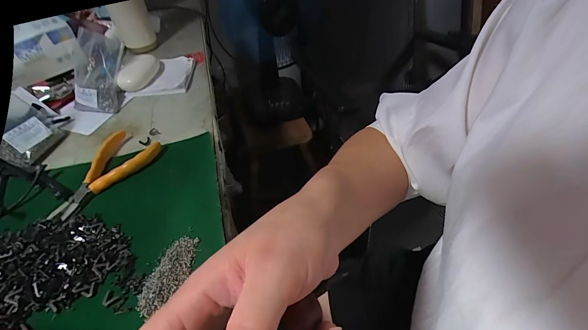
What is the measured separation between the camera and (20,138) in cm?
41.1

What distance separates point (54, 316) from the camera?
27.5cm

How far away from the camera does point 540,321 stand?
0.159 metres

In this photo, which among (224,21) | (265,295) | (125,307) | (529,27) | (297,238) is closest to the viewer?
(265,295)

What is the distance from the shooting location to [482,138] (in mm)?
219

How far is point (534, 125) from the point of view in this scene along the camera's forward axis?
7.00 inches

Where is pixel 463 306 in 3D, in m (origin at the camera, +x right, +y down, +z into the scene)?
(0.107, 0.090, 0.193)

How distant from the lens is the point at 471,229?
198 millimetres

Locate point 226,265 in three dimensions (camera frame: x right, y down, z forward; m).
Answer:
(-0.032, 0.048, 0.144)

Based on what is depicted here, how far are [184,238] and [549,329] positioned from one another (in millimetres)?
297

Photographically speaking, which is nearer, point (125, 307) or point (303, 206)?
point (303, 206)

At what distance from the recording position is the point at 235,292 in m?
0.142

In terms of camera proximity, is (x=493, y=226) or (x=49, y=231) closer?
(x=493, y=226)

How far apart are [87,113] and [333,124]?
1091 millimetres

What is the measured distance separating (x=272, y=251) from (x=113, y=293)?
235 millimetres

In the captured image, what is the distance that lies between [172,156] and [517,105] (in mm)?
386

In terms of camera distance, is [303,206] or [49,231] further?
[49,231]

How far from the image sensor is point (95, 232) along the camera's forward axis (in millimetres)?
335

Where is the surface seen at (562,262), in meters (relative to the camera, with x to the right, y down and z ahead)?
(0.137, 0.050, 0.155)

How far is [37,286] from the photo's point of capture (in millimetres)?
282

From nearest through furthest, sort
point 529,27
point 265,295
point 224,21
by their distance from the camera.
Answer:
point 265,295 → point 529,27 → point 224,21

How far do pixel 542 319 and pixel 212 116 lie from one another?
444 millimetres

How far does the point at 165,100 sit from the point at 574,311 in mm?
554
